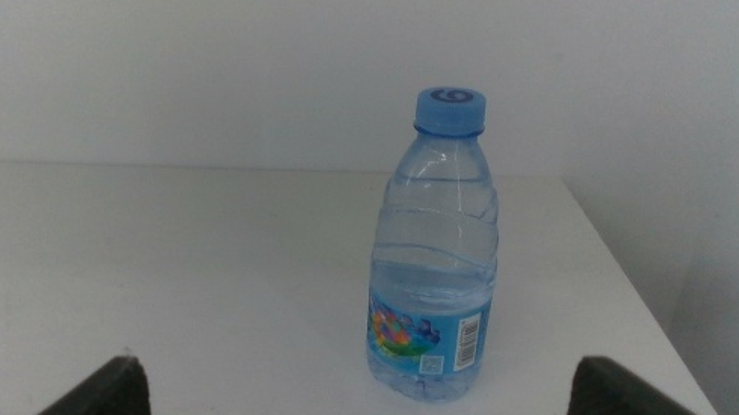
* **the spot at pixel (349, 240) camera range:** 54.3 cm
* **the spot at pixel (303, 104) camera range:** 62.3 cm
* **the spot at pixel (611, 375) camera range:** 10.7 cm
